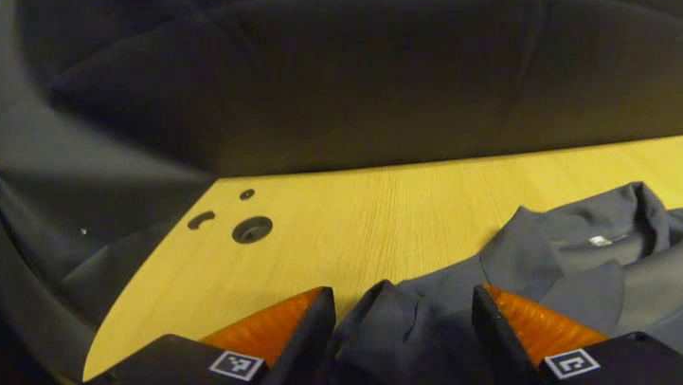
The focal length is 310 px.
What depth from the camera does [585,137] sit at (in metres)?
0.31

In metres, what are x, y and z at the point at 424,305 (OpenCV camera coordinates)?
(0.059, 0.100, 0.212)

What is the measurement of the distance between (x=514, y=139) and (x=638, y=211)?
194 millimetres

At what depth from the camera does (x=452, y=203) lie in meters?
0.32

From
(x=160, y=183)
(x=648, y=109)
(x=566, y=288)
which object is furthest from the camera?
(x=160, y=183)

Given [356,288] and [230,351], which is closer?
[230,351]

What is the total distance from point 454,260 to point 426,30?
0.25 metres

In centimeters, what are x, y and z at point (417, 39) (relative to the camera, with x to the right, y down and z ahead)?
(6.8, -16.6, 25.0)

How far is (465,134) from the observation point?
0.34 meters

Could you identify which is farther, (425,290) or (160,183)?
(160,183)

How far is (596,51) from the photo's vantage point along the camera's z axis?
20.9cm

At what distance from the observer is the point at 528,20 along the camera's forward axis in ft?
0.68

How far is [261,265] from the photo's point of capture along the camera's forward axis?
30.0cm

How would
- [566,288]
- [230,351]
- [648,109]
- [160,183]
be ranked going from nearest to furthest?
1. [230,351]
2. [566,288]
3. [648,109]
4. [160,183]

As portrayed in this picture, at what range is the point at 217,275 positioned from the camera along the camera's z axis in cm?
29.7

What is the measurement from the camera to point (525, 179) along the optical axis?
31.2 centimetres

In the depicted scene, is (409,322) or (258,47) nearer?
(409,322)

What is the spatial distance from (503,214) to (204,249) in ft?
1.12

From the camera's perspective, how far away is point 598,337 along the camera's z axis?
6.9 cm

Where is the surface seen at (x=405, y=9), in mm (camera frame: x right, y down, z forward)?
(51, -189, 225)

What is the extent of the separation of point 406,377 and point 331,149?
310 millimetres

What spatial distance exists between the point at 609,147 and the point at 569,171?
0.11 meters

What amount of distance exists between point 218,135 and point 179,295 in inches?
9.46
